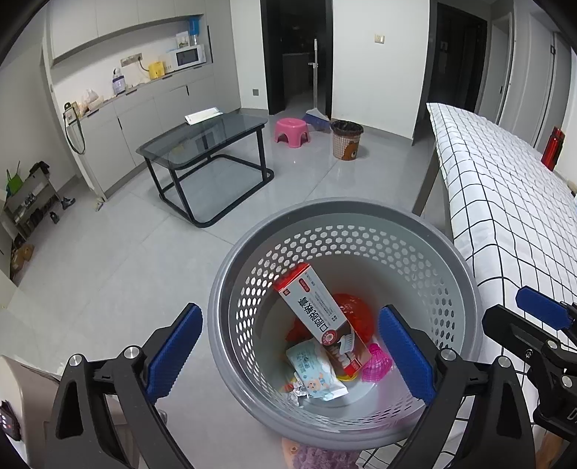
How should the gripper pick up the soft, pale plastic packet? Gently pinch it, without squeezing hard
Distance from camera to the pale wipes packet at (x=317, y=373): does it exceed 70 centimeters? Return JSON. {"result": false}
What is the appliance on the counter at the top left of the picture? A microwave
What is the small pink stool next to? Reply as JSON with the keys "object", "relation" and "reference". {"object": "small pink stool", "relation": "next to", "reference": "brown waste bin"}
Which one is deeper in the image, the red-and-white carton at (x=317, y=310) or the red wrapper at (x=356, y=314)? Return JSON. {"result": "red wrapper"}
